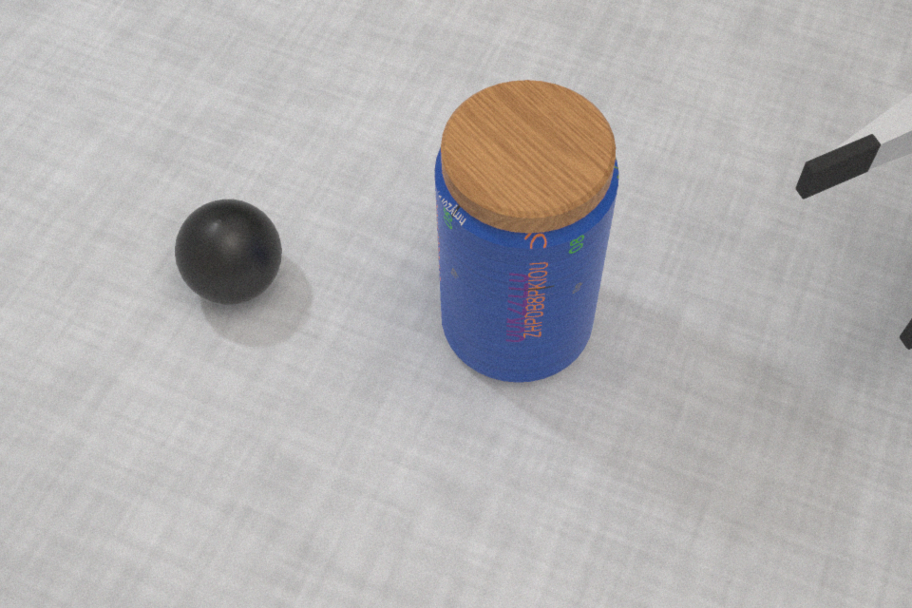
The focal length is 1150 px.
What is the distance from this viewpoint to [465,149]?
19.51 inches

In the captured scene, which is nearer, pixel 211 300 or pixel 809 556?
pixel 809 556

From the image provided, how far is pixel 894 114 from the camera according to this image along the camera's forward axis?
46.6 cm

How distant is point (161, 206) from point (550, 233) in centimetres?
27.8

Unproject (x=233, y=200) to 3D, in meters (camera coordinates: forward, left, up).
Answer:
(0.611, 0.118, 0.055)

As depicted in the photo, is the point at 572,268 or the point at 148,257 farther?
the point at 148,257

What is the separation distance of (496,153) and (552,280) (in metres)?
0.065

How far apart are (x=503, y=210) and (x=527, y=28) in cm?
29.5

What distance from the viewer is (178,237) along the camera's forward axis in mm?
607

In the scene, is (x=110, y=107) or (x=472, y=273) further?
(x=110, y=107)

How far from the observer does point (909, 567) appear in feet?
1.822

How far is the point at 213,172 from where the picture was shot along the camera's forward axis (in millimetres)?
683

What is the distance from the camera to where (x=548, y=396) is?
0.605 metres

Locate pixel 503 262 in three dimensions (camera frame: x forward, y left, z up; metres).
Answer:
(0.506, -0.021, 0.018)

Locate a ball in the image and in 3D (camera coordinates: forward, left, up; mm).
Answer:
(228, 251), at (592, 117, 27)

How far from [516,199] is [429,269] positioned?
0.561 feet

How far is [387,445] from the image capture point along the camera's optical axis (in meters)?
0.592

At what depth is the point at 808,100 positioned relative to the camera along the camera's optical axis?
0.705 m
